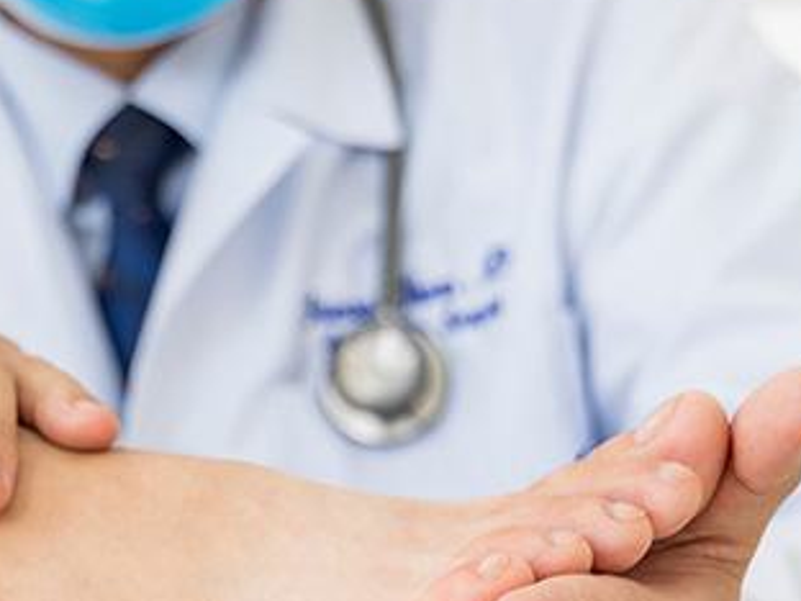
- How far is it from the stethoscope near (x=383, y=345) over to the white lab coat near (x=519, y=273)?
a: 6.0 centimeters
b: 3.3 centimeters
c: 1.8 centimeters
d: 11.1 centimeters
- a
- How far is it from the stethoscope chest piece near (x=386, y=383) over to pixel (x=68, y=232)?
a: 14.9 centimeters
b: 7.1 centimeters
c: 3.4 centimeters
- a
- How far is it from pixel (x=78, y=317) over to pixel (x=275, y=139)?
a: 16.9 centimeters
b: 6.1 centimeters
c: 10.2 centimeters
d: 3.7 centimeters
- c
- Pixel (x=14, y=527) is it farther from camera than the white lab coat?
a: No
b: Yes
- a
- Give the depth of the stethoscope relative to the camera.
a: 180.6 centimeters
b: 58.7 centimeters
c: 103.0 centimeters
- c
